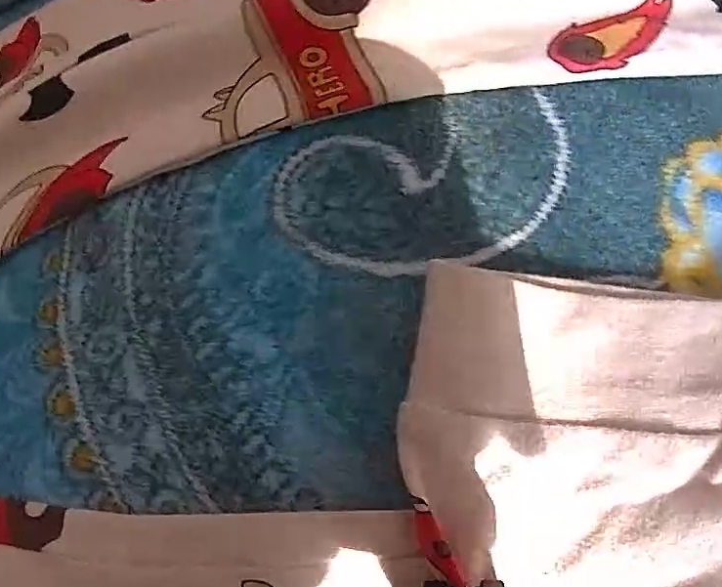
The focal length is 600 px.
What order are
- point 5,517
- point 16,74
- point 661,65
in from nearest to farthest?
point 5,517 < point 661,65 < point 16,74

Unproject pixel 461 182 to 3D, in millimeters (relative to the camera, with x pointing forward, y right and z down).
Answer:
(150, 24, -29)

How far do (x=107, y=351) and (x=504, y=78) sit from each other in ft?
0.42

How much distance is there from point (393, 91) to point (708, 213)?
0.295 ft

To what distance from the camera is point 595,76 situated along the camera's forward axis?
0.16 metres

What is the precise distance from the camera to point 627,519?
104mm

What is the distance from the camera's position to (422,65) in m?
0.16

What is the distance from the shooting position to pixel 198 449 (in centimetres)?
13.2

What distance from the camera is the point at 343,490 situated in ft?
0.41

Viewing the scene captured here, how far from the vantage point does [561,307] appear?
0.410 ft

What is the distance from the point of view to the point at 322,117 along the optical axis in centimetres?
16.1

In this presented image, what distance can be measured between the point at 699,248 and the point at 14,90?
0.22 meters

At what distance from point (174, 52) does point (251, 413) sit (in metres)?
0.11

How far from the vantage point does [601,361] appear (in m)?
0.12

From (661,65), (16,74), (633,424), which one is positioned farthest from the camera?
(16,74)

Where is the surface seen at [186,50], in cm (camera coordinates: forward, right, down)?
(16.8, -5.4, -7.6)

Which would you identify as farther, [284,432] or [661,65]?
[661,65]

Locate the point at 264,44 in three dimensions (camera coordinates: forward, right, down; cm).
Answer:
(16.6, -3.0, -7.5)

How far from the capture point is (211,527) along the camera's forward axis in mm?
123

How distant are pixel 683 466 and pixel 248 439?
95mm

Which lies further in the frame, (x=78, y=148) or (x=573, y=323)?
(x=78, y=148)

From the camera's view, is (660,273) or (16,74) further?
(16,74)

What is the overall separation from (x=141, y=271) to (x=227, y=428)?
51 millimetres
